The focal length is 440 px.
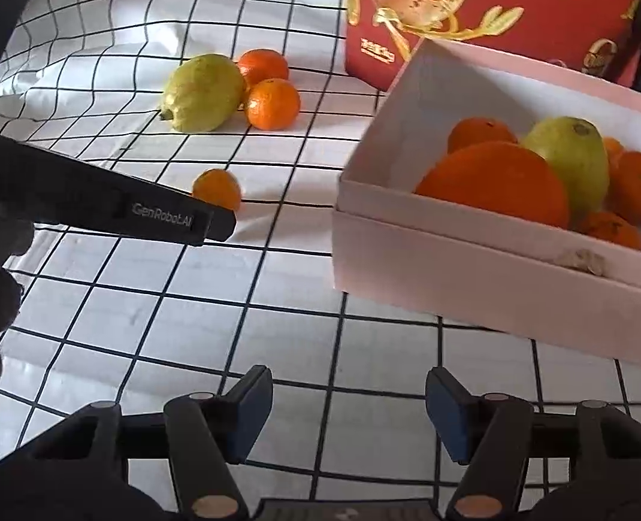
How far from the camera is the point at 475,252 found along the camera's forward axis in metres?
0.175

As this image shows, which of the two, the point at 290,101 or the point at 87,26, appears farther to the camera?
the point at 87,26

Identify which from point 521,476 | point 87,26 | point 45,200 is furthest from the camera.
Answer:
point 87,26

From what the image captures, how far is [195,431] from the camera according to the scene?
77 millimetres

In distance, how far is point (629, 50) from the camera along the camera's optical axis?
25.6 centimetres

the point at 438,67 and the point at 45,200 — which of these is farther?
the point at 438,67

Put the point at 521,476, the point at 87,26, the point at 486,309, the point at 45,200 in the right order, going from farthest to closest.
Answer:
the point at 87,26 → the point at 486,309 → the point at 45,200 → the point at 521,476

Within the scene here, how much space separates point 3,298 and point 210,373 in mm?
99

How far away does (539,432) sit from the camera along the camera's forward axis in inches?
2.99

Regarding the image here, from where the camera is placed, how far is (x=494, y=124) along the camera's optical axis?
0.261m

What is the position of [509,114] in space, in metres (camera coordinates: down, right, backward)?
(-0.113, 0.143, -0.307)

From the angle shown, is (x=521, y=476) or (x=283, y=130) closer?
(x=521, y=476)

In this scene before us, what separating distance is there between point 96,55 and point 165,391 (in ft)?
1.217

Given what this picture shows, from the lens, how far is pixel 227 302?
22.4 cm

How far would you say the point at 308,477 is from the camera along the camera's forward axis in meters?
0.162

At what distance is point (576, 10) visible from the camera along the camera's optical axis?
0.244 meters

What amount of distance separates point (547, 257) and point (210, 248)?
0.177m

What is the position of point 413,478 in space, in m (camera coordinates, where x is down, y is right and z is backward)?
(0.086, 0.036, -0.159)

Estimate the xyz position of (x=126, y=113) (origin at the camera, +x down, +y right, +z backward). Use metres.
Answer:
(-0.138, -0.184, -0.378)

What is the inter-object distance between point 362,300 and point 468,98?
19.2cm

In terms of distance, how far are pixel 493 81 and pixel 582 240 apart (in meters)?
0.194

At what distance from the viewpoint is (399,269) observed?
0.198 meters

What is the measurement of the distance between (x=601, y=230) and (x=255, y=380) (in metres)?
0.193
